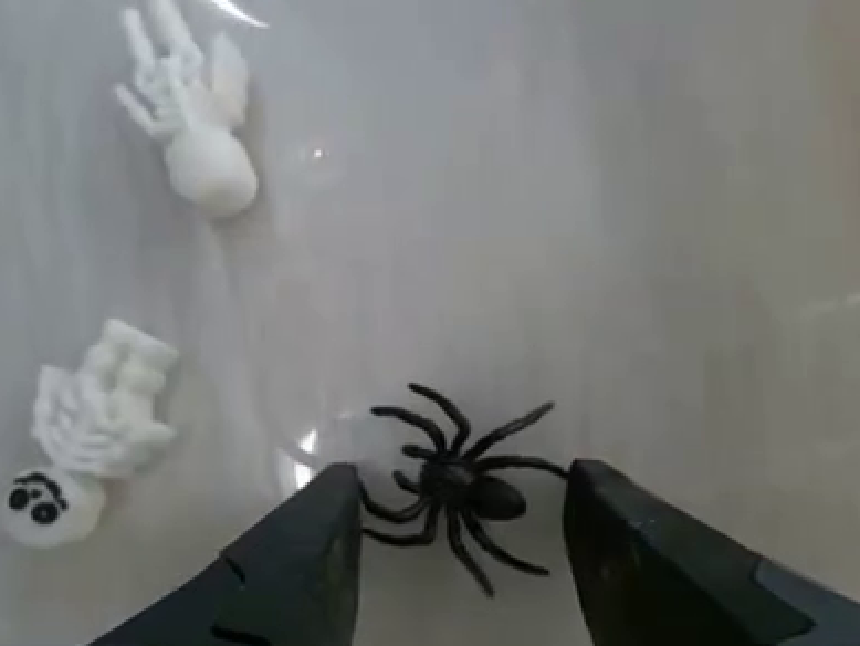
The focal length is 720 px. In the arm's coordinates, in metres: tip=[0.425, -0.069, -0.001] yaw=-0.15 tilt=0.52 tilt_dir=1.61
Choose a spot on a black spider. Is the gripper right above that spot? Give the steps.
Black spider: pixel (458, 481)
Spot straight below the gripper: (480, 507)
Error right in the image ≈ -0.004 m
Error up in the image ≈ 0.004 m
Image right, in the arm's axes = (cos(yaw), sin(yaw)) = (cos(-0.15), sin(-0.15)) = (0.989, -0.149)
Image up, in the arm's axes = (-sin(yaw), cos(yaw)) = (0.149, 0.989)
Move = error right × image right + error up × image up = -0.004 × (0.989, -0.149) + 0.004 × (0.149, 0.989) = (-0.003, 0.005) m
Goal = tip + move = (0.425, -0.069) + (-0.003, 0.005) = (0.422, -0.064) m
Length of the move = √((-0.003)² + 0.005²) = 0.006 m
Lined up (within 0.02 m)? 0.006 < 0.02, so yes
